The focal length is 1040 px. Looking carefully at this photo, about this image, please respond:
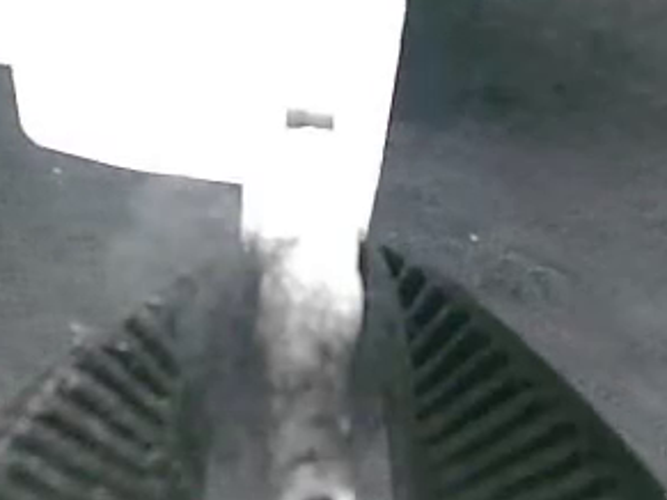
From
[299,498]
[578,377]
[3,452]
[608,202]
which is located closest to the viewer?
[3,452]

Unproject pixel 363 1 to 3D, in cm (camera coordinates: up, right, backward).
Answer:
(3.1, 0.4, -12.7)

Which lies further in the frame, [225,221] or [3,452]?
[225,221]

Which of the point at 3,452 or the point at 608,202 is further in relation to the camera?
the point at 608,202

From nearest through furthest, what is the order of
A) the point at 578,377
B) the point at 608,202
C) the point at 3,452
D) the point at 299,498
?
the point at 3,452 → the point at 299,498 → the point at 608,202 → the point at 578,377

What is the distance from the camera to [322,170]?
12.6cm

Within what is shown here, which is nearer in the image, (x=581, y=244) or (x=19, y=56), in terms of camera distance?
(x=19, y=56)

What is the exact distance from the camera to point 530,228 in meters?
0.165

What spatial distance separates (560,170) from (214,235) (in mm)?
58

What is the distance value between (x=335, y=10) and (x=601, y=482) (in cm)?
6.3

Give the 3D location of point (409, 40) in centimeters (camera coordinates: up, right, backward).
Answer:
(2.9, 1.1, -14.2)

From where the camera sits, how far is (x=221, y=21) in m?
0.128

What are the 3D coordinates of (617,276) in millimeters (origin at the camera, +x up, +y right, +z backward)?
(-4, 47, -171)

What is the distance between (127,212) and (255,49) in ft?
0.179

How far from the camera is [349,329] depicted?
12.5cm

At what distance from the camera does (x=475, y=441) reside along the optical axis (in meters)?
0.101

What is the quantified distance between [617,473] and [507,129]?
0.068 metres

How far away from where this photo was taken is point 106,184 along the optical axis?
0.169 meters

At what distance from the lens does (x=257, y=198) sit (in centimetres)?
12.8

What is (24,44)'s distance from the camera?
5.33 inches

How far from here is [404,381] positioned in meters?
0.111
